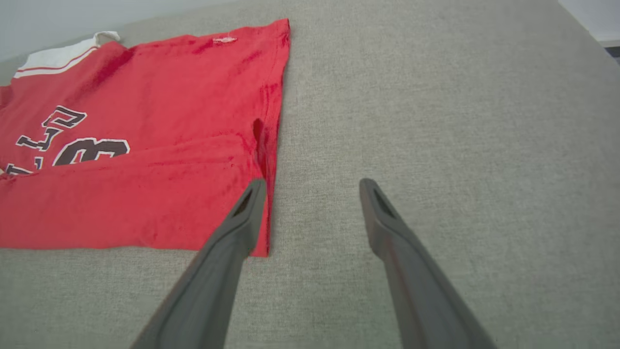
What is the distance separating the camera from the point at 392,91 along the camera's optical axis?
210 millimetres

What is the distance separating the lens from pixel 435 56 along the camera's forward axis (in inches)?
8.80

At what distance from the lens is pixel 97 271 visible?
17.9cm

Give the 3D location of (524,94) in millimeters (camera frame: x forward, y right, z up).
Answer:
(195, 183, 65)

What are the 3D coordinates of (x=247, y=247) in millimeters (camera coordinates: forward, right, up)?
(84, -22, -27)

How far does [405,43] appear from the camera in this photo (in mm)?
237

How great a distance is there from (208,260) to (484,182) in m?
0.18

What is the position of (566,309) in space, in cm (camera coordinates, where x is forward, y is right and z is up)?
(13.1, 15.4, -8.2)

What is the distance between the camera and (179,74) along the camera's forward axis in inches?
10.24

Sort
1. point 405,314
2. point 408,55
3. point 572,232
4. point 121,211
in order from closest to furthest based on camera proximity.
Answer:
point 405,314
point 572,232
point 121,211
point 408,55

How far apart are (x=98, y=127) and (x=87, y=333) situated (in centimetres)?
19.0

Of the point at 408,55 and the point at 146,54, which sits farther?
the point at 146,54

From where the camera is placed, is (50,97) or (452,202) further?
(50,97)

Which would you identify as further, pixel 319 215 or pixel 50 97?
pixel 50 97

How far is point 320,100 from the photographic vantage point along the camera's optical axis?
215mm

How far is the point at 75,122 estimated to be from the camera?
0.819 feet

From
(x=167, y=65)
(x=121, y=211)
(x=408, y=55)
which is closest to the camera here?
(x=121, y=211)

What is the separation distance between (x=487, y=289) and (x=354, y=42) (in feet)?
0.79

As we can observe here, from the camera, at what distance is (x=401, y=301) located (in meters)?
0.07

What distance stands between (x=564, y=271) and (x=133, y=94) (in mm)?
399

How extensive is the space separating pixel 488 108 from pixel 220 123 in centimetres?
23.0

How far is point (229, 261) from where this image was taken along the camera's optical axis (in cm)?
7.0

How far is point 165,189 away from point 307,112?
0.444ft
